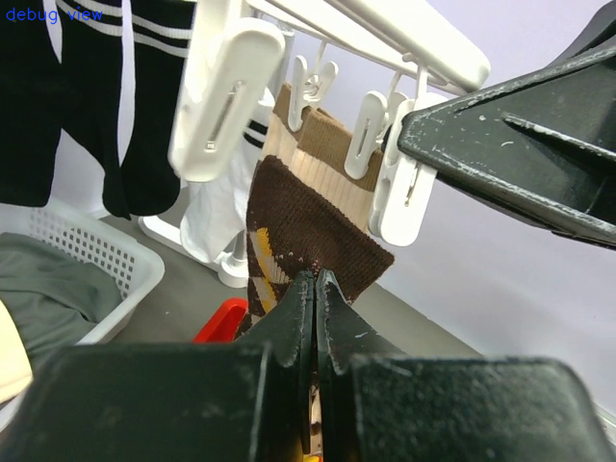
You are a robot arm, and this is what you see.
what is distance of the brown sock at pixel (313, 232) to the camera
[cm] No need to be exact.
15
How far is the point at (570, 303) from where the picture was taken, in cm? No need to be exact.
58
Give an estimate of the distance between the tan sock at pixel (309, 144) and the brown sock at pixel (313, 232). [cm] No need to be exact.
12
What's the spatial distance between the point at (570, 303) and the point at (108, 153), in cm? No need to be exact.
68
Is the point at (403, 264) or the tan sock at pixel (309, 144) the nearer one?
tan sock at pixel (309, 144)
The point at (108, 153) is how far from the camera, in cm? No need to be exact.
41
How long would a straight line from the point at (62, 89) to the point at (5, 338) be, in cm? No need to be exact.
25
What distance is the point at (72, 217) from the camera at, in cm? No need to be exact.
48
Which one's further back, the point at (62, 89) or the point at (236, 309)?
point at (236, 309)
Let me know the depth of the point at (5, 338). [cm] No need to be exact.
36
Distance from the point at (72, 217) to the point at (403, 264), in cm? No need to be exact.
53
